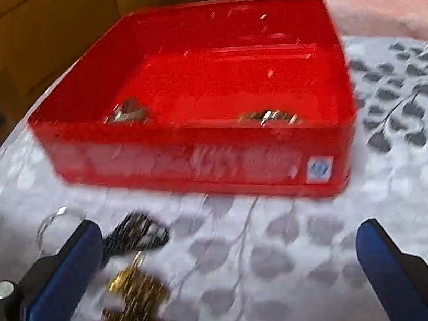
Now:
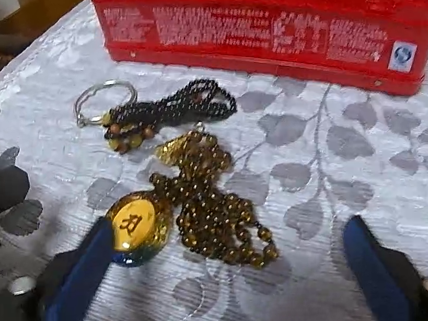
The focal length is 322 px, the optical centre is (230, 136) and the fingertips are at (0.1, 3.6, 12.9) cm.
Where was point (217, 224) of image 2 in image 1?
out of view
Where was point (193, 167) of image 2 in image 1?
[135, 302]
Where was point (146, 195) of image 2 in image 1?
out of view
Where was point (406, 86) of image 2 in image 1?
[330, 189]
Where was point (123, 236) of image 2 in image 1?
out of view
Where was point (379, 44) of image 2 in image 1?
[294, 161]
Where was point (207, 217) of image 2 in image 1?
out of view
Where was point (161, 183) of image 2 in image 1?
[111, 318]
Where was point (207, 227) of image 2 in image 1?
out of view
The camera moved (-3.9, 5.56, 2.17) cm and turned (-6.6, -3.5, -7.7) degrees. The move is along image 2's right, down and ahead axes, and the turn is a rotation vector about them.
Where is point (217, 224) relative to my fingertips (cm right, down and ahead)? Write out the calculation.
In image 1: out of view, so can't triangulate
Depth by eye ≈ 13.9 cm
Right of the camera = (x - centre x) × depth / focal length = (217 - 230) × 13.9 / 322 = -0.6 cm
Down from the camera = (y - centre y) × depth / focal length = (224 - 136) × 13.9 / 322 = 3.8 cm
From the fingertips = (right, down, depth) - fingertips = (-0.6, 3.8, 13.9) - (0.1, 3.6, 12.9) = (-0.7, 0.2, 1.0) cm
Between the fingers? maybe
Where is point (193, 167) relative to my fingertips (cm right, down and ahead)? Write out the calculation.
In image 1: (135, 302)
Lens distortion: too large to triangulate
Depth by eye ≈ 15.7 cm
Right of the camera = (x - centre x) × depth / focal length = (193 - 230) × 15.7 / 322 = -1.8 cm
Down from the camera = (y - centre y) × depth / focal length = (167 - 136) × 15.7 / 322 = 1.5 cm
From the fingertips = (right, down, depth) - fingertips = (-1.8, 1.5, 15.7) - (0.1, 3.6, 12.9) = (-1.9, -2.1, 2.8) cm
Between the fingers? no
